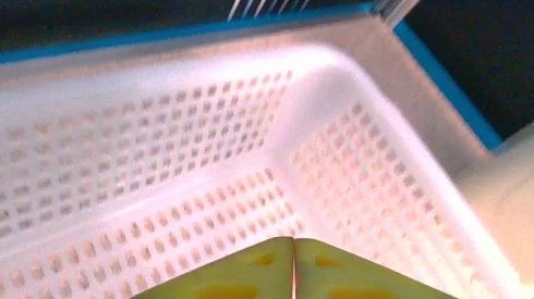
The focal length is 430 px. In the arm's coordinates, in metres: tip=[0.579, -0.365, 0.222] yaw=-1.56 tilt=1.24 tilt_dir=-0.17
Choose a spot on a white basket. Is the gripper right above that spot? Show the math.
White basket: at (89, 188)
Spot straight below the gripper: below the image
Error right in the image ~ -0.047 m
Error up in the image ~ 0.091 m
Image right, in the arm's axes = (cos(yaw), sin(yaw)) = (cos(-1.56), sin(-1.56)) = (0.011, -1.000)
Image up, in the arm's axes = (-sin(yaw), cos(yaw)) = (1.000, 0.011)
Move = error right * image right + error up * image up = -0.047 * (0.011, -1.000) + 0.091 * (1.000, 0.011) = (0.090, 0.048) m
Target = tip + move = (0.579, -0.365) + (0.090, 0.048) = (0.669, -0.317) m
Length of the move = sqrt(0.090**2 + 0.048**2) = 0.102 m
Lined up (within 0.02 m)? 0.102 >= 0.02, so no
